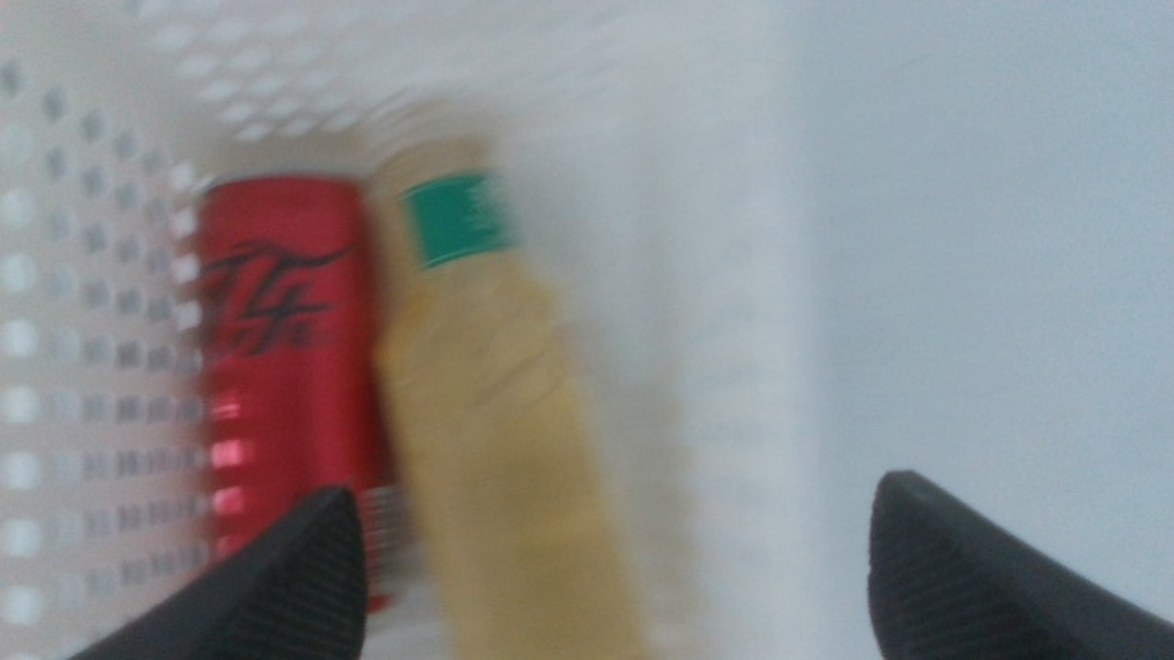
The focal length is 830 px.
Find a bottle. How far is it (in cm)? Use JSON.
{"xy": [520, 539], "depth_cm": 23.4}
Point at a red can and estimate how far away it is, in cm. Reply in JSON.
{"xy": [287, 277], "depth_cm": 25.7}
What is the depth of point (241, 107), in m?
0.28
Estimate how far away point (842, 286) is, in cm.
32.2
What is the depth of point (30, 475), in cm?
20.4
